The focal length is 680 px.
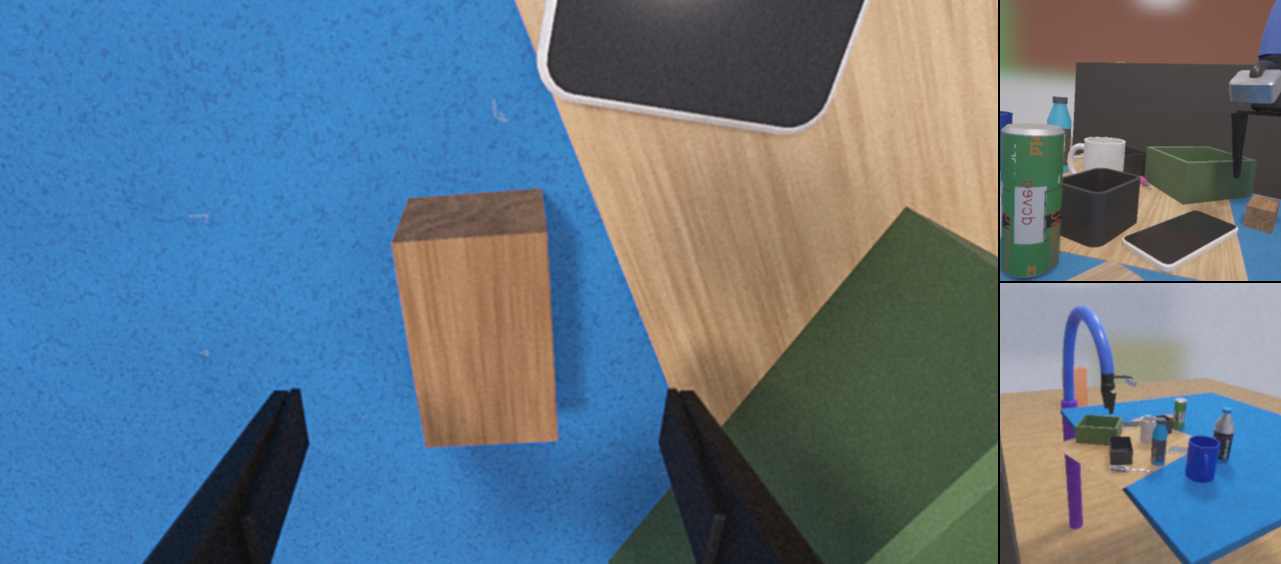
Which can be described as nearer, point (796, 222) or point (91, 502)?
point (796, 222)

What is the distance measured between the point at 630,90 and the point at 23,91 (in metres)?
0.156

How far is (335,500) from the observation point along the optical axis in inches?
9.42

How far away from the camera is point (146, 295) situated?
0.202 metres

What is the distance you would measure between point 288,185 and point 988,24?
0.180 metres

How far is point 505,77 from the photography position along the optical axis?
17.2 cm

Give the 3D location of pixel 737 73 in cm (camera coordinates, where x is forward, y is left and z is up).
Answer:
(16.2, -5.7, 5.0)

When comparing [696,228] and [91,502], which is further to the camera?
[91,502]

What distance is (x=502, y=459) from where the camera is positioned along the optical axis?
0.229 meters

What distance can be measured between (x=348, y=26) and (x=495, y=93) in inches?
1.56

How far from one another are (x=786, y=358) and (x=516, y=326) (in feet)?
0.295

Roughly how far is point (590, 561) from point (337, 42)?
197 millimetres

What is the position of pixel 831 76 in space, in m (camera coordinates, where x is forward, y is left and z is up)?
(0.162, -0.079, 0.049)

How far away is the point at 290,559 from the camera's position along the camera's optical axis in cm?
25.3

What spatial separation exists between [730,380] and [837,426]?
0.134 ft

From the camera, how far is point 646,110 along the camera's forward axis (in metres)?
0.167

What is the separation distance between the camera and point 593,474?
232mm

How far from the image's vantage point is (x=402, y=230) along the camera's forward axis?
16.6 cm

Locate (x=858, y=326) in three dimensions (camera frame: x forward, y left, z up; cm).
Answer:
(18.2, -9.6, -1.2)

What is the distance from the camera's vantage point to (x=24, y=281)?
0.201 metres
